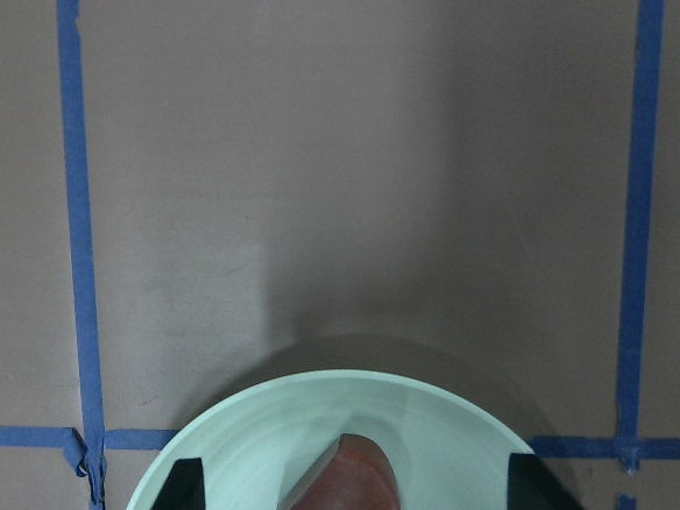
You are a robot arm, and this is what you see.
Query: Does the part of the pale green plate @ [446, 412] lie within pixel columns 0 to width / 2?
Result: no
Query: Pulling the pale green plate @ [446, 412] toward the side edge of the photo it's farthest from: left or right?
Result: left
